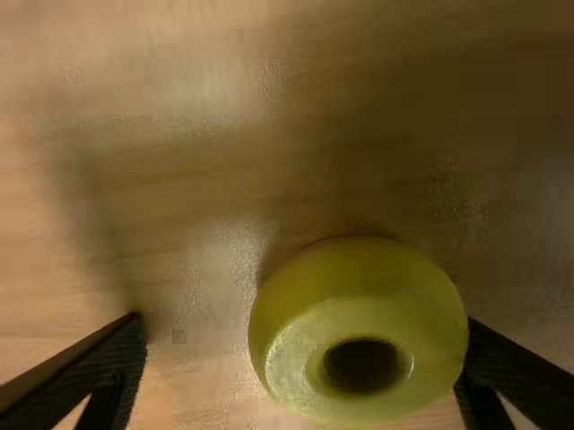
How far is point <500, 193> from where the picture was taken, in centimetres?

7.4

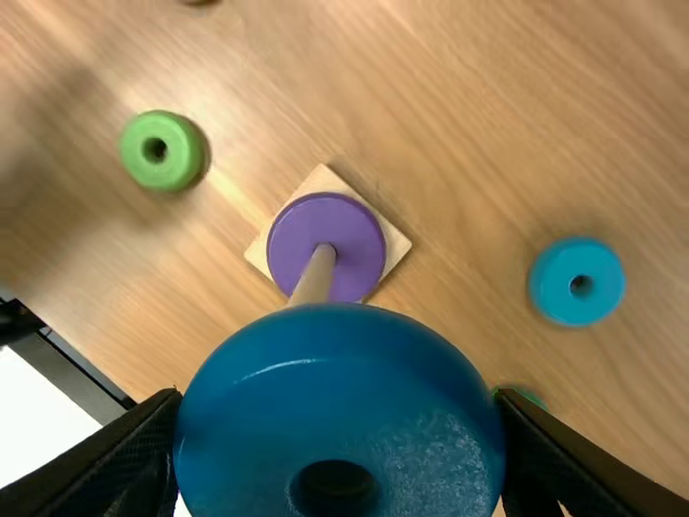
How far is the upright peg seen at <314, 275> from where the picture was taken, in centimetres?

19.3

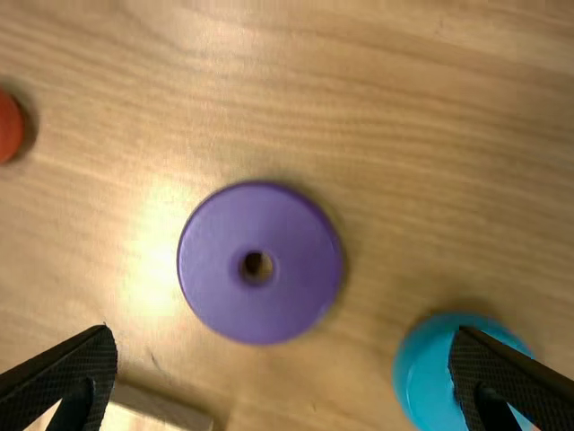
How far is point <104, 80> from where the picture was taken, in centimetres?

17.4

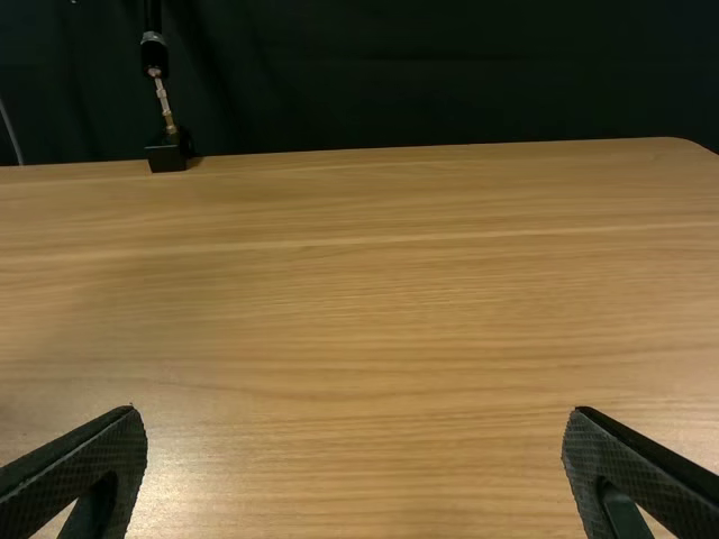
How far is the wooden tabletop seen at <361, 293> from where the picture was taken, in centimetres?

35.5

